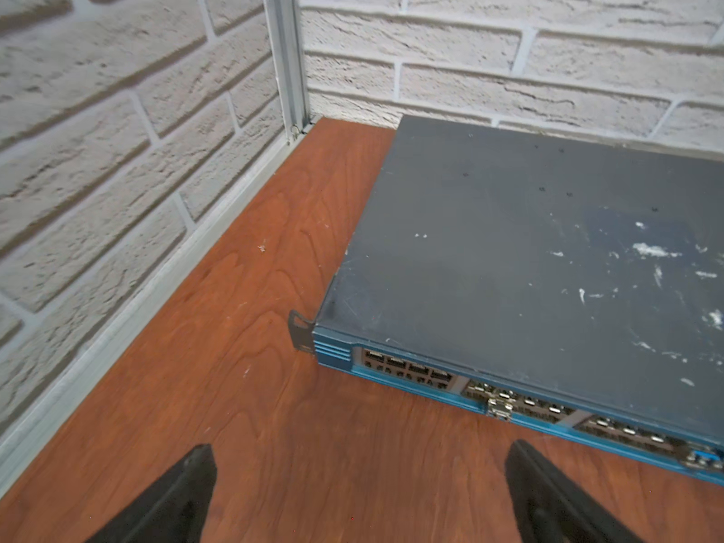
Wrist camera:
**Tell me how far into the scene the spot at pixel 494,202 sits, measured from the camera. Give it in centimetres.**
27 cm

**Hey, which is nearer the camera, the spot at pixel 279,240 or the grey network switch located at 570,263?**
The grey network switch located at 570,263

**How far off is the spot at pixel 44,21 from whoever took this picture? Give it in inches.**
8 in

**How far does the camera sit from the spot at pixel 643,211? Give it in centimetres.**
26 cm

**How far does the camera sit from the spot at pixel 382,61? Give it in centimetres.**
42 cm

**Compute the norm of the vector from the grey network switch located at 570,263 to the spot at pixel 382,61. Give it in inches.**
14 in

